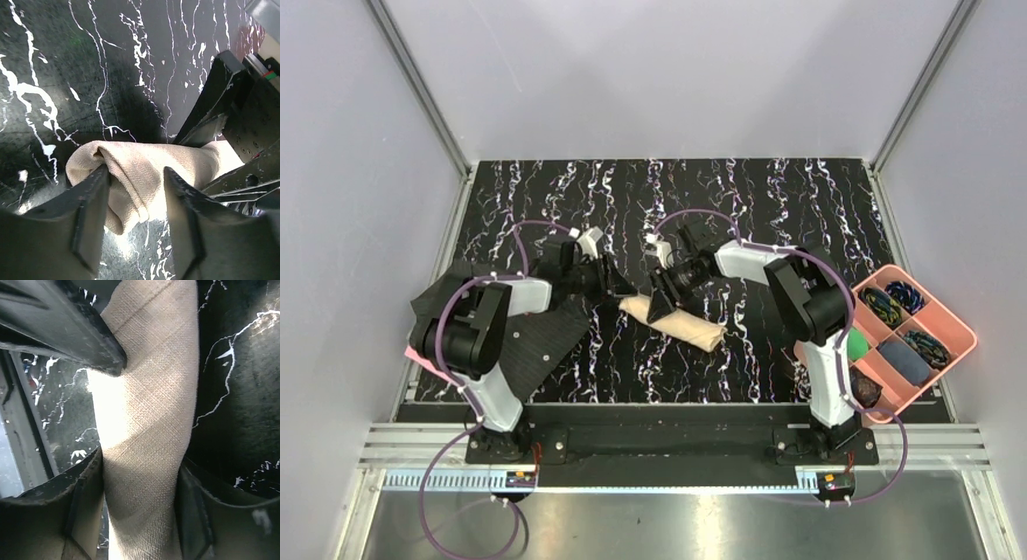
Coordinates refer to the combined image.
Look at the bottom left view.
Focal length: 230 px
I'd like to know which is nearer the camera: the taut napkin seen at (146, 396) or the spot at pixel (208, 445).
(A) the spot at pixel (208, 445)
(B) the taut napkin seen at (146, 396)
B
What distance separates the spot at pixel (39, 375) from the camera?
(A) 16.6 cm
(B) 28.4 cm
B
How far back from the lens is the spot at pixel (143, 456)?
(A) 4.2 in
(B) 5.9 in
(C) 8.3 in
A
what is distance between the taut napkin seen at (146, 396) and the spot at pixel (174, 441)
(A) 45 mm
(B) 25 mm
B
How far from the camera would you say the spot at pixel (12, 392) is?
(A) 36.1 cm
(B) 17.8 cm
A
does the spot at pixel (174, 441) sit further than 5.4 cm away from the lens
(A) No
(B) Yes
B
